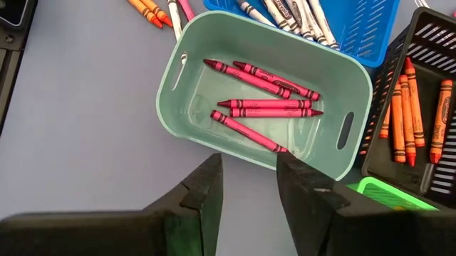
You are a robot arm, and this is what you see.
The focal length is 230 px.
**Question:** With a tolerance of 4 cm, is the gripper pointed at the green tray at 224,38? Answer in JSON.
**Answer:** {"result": false}

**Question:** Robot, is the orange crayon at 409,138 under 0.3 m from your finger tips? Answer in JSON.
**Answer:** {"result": true}

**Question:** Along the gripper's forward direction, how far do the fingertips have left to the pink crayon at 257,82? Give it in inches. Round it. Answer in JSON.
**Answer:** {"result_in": 5}

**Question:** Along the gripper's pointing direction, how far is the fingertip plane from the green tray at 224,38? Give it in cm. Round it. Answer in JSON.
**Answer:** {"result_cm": 13}

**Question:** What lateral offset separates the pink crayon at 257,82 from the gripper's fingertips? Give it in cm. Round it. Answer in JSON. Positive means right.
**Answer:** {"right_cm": 2}

